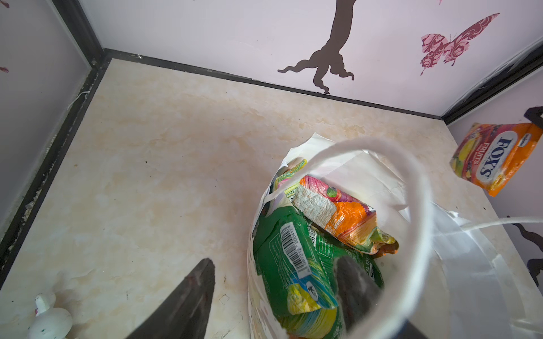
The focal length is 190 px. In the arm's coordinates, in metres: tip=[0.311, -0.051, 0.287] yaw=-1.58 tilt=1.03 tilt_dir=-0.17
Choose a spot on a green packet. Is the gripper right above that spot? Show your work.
Green packet: pixel (288, 258)
Where the gripper would land: (232, 280)
Gap right in the image: about 0.026 m
Gap up in the image: about 0.011 m
Image right, in the arm's axes = (cos(yaw), sin(yaw)) = (cos(-1.58), sin(-1.58)) = (-0.009, -1.000)
Image up, in the arm's axes = (-sin(yaw), cos(yaw)) = (1.000, -0.009)
Move = gap right * image right + gap up * image up = 0.026 * (-0.009, -1.000) + 0.011 * (1.000, -0.009) = (0.011, -0.026) m
Target = tip + move = (0.311, -0.051) + (0.011, -0.026) = (0.322, -0.077) m
Length of the move = sqrt(0.011^2 + (-0.026)^2) = 0.028 m
Lined up (within 0.02 m)? 0.028 >= 0.02, so no
